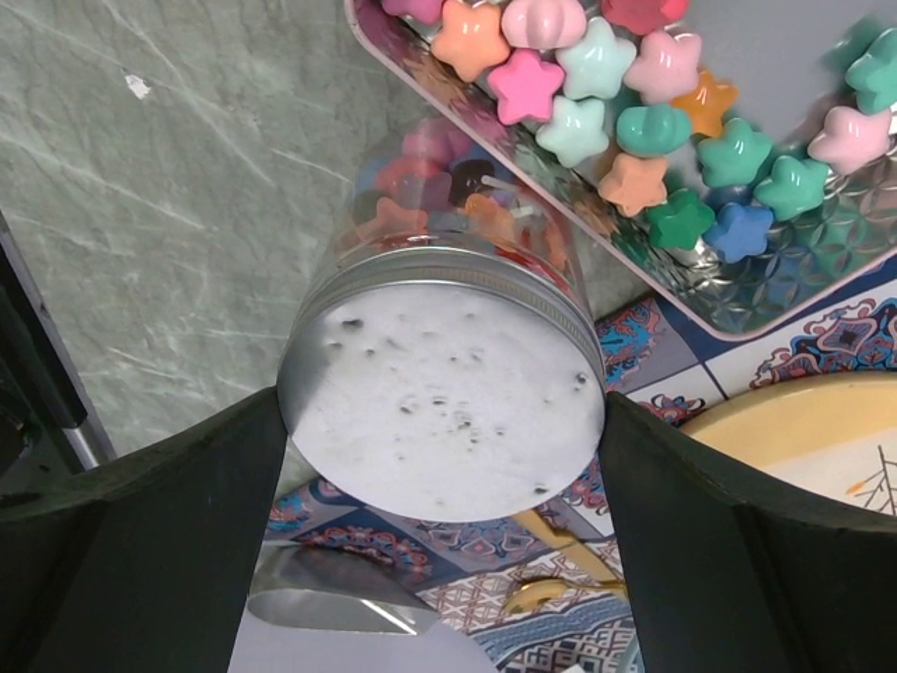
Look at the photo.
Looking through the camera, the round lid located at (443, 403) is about thirteen centimetres away.
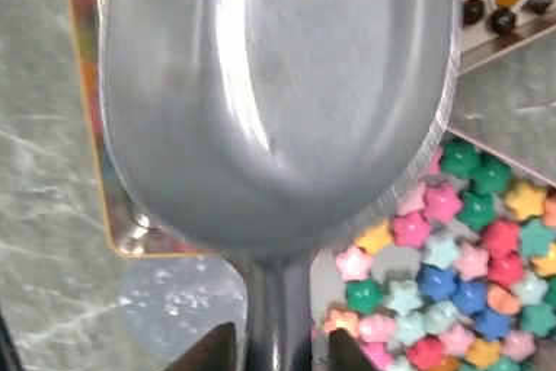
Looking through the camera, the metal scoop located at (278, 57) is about thirteen centimetres away.
